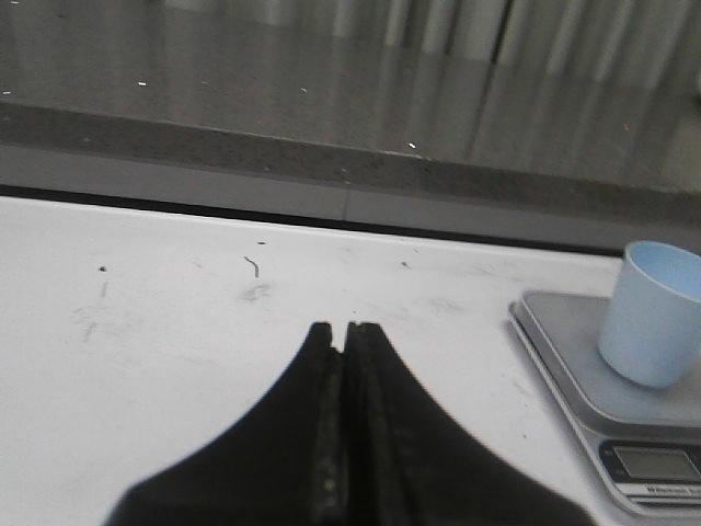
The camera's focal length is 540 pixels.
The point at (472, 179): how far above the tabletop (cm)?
It's 8.1 cm up.
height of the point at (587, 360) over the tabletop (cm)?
Its height is 3.7 cm.
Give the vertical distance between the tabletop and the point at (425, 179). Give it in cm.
It's 7.4 cm up.
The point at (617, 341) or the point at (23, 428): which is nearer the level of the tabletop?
The point at (23, 428) is lower.
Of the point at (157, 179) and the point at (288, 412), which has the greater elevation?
The point at (288, 412) is higher.
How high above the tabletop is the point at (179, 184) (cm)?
It's 2.9 cm up.
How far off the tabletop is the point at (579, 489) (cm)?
Its height is 0.0 cm.
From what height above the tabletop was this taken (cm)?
It's 27.3 cm up.
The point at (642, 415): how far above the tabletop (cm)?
Its height is 3.5 cm.
